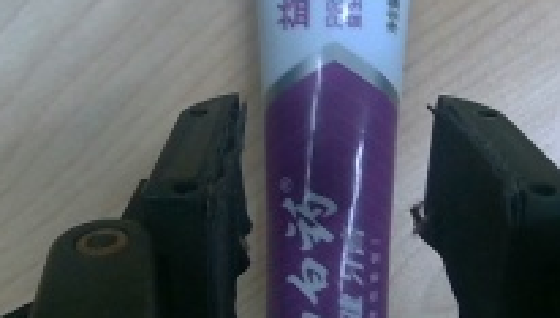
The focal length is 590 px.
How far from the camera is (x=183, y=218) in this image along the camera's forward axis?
0.243 ft

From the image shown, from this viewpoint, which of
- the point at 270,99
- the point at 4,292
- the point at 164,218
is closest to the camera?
the point at 164,218

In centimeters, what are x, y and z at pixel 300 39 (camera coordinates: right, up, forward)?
(0.5, 2.8, 13.8)

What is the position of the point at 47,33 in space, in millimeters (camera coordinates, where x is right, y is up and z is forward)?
(-63, 34, 158)

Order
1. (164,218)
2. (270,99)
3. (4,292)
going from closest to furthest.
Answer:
(164,218) → (270,99) → (4,292)

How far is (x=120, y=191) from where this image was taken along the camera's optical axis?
6.33 inches

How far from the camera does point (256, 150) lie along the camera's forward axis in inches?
6.29

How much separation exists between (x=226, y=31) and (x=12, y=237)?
0.08 m

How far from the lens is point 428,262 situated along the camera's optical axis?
0.16 metres

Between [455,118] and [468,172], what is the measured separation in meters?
0.01

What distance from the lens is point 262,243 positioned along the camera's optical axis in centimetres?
16.1

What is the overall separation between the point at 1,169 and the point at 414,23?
119 millimetres

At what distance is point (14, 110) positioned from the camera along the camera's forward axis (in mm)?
160

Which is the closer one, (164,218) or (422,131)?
(164,218)

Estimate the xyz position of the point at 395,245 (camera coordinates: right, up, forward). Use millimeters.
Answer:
(31, -23, 161)

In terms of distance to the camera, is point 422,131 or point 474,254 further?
point 422,131

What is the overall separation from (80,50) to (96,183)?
3.6cm

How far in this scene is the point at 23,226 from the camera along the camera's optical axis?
162mm

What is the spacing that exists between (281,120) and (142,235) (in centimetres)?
7.0

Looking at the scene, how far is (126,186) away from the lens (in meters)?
0.16

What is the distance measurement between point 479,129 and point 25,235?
0.13 m

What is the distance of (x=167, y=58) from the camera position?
158 mm

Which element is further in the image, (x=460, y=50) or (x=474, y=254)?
(x=460, y=50)
